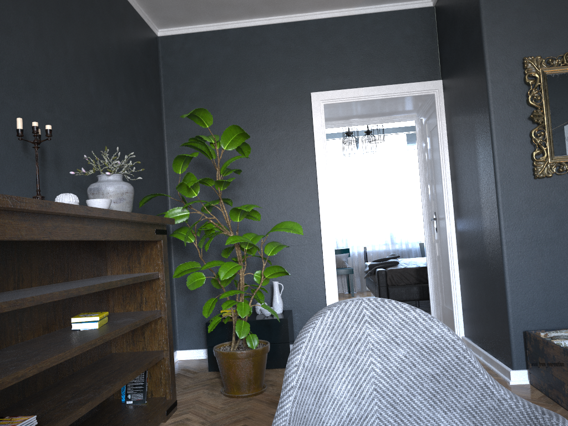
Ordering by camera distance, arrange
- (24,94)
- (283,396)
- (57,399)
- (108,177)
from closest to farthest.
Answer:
(283,396), (57,399), (24,94), (108,177)

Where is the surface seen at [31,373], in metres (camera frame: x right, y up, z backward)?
(-0.85, -0.51, -1.66)

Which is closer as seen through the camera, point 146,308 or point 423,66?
point 146,308

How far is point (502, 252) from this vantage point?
10.2ft

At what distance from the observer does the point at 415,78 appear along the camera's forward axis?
431cm

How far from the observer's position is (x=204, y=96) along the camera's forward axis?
14.7ft

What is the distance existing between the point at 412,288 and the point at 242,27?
3.53 m

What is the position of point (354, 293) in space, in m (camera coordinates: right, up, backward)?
(1.23, -1.28, -8.61)

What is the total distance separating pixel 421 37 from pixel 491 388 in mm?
3840

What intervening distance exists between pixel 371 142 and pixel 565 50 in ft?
14.6

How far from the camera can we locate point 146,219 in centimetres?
261

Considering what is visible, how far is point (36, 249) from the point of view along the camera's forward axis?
2326 millimetres

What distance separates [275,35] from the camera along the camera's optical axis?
443 centimetres

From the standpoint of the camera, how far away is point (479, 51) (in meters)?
3.24

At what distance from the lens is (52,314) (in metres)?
2.42

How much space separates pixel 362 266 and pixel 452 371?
7678 millimetres

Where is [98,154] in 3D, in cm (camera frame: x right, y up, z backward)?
(-119, 42, -314)

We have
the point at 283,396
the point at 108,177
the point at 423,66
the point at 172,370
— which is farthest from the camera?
the point at 423,66

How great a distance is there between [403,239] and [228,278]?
19.3 feet

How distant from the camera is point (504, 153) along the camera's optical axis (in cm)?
311

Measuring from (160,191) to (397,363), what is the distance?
11.2 ft

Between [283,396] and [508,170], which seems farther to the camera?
[508,170]

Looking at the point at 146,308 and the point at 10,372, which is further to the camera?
the point at 146,308
